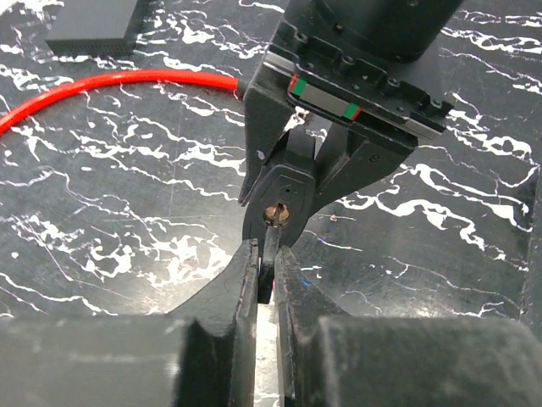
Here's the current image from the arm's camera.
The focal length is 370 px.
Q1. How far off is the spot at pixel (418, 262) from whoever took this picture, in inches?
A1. 12.1 in, roughly.

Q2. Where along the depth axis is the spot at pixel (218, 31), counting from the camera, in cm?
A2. I'd estimate 47.0 cm.

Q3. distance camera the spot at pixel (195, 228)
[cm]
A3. About 33.1 cm from the camera.

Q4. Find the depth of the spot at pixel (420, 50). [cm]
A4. 15.2 cm or so.

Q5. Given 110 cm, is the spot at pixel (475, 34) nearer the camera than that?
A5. yep

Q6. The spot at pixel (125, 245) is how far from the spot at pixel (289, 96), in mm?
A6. Around 239 mm.

